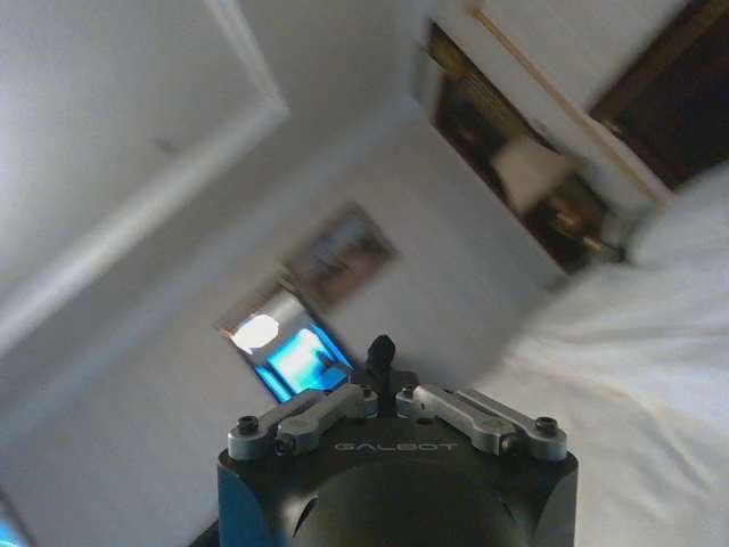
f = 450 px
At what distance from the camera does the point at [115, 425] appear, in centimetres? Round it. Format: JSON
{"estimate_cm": 363}
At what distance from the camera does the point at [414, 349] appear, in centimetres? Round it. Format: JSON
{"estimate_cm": 357}
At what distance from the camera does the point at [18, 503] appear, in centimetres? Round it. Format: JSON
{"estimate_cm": 360}
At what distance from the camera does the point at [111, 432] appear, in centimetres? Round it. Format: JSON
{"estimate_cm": 363}
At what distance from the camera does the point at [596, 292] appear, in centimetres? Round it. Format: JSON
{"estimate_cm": 131}
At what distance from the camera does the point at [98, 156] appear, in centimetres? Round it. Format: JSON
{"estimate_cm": 220}
